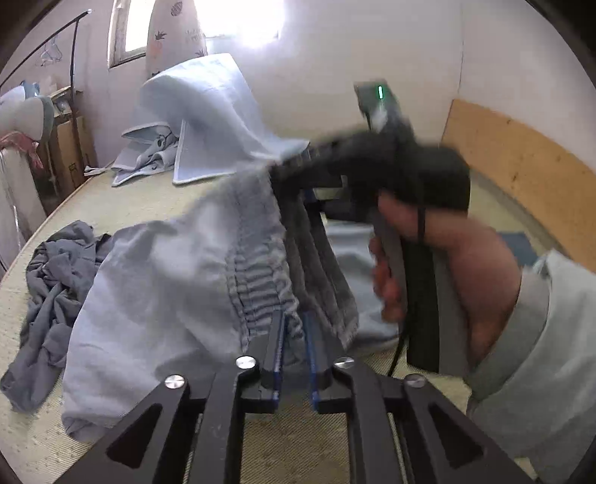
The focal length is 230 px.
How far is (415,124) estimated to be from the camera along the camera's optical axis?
46.28 inches

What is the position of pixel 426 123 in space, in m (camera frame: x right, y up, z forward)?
(0.809, 0.764, 1.174)

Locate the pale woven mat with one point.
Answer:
[138,200]

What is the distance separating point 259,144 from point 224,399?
76.9 centimetres

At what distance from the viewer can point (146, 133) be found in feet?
2.299

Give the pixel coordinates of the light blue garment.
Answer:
(157,283)

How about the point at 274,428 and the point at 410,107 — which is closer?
the point at 274,428

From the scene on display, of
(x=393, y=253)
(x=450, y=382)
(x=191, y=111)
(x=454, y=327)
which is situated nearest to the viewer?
(x=454, y=327)

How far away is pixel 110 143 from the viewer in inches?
37.08

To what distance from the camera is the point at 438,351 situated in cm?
11.6

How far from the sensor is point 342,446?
164 mm

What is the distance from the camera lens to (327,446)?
0.164m

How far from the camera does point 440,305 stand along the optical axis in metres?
0.120

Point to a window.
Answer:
(236, 16)

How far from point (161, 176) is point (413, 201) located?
766mm

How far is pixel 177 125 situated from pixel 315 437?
3.237 ft

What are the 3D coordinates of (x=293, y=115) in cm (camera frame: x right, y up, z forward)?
(-1.9, 65.8, 107.8)

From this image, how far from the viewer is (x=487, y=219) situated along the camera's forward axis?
625 mm

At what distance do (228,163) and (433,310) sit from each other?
70.0cm
